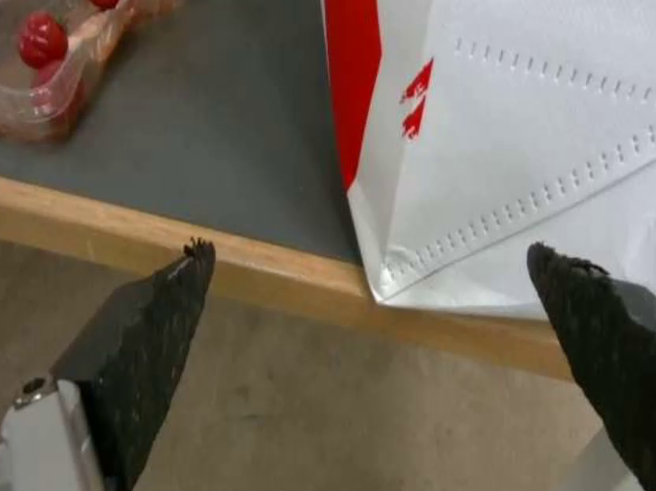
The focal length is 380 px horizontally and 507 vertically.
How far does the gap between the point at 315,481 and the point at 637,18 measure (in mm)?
873

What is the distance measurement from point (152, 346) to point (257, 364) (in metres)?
0.926

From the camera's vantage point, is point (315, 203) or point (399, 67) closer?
point (399, 67)

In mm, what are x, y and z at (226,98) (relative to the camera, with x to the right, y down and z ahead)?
(-75, -82, 291)

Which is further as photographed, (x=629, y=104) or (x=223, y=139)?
(x=223, y=139)

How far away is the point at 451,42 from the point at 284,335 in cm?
95.7

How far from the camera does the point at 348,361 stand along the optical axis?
1.028 metres

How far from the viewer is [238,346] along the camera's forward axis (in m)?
1.005

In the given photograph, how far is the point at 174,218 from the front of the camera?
21.6 cm

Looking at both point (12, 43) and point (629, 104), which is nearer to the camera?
point (629, 104)

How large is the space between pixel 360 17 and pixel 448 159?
56 millimetres

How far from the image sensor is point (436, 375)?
105.2 centimetres

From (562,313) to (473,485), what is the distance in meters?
0.946

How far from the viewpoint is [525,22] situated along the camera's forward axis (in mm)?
124

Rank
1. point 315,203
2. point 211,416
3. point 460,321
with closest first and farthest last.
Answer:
point 460,321, point 315,203, point 211,416

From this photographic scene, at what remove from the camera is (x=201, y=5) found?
370 mm

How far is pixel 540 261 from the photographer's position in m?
0.115

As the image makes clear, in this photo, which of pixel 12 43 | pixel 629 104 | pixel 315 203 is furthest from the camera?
pixel 12 43

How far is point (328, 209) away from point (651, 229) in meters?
0.153

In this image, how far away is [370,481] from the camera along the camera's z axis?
2.857 ft

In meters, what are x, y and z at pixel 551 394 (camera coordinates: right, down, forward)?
(0.649, 0.325, 1.077)

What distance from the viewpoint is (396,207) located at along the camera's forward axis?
0.536ft

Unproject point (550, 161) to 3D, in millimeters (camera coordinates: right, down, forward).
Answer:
(84, -24, 141)
